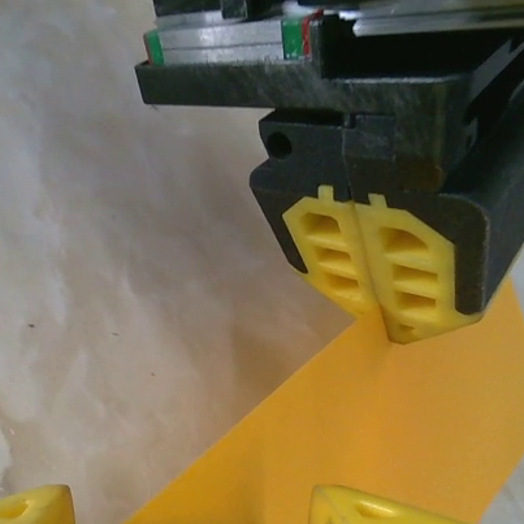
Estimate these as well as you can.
**sideways offset the paper near (398,429) vs gripper
Give it in m.**
0.061 right

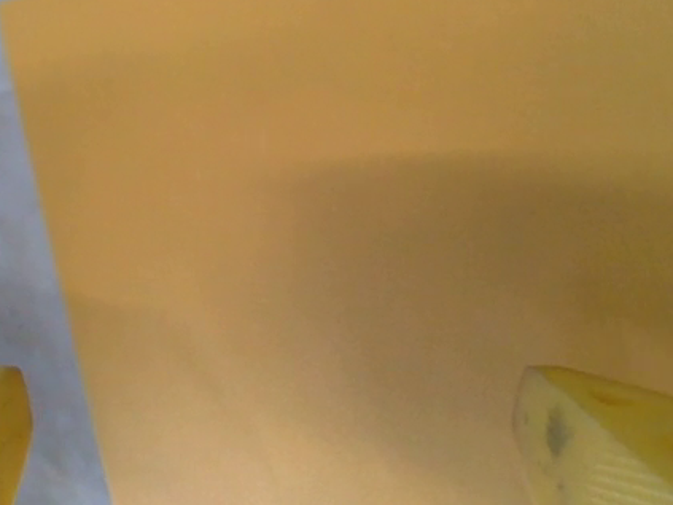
**sideways offset the paper near (396,171) vs gripper
Give it in m.**
0.022 right

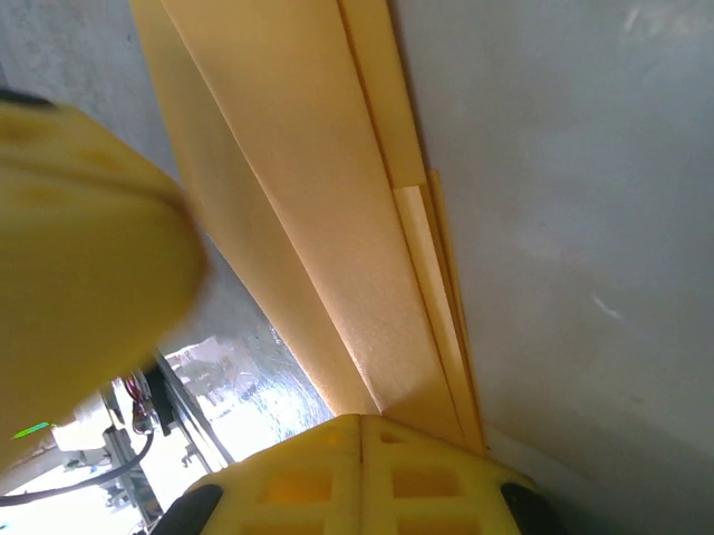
**sideways offset the paper near (335,223) vs gripper
Give it in m.**
0.004 left

